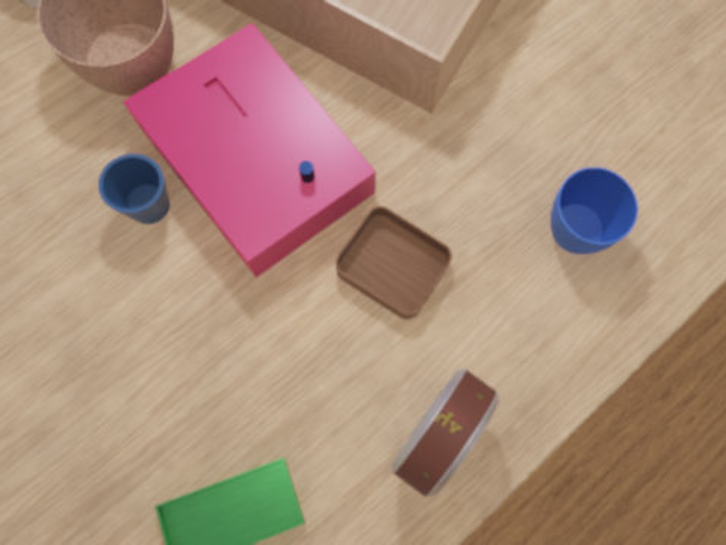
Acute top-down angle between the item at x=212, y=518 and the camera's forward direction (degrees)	71
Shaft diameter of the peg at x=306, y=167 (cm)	1.1
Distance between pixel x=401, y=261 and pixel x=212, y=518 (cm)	22.9
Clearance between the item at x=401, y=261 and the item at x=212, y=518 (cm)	13.1
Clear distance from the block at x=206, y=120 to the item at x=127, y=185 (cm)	0.8
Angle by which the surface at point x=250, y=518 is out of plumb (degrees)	90
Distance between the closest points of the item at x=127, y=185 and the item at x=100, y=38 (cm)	6.0
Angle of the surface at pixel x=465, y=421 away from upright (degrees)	79
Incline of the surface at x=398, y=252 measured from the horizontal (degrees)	0
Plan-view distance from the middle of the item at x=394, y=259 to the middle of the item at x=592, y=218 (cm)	15.2
